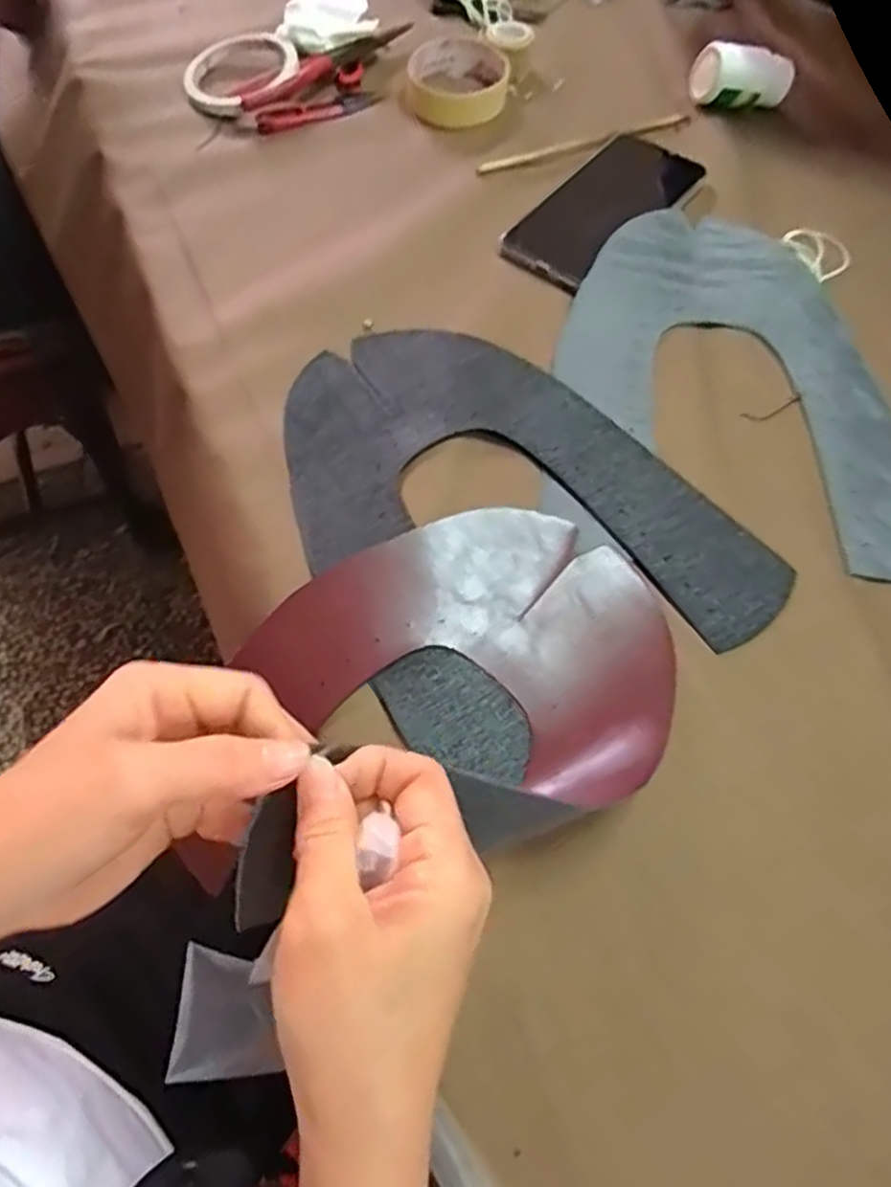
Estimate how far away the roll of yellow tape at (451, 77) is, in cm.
58.1
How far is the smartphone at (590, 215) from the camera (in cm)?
51.4
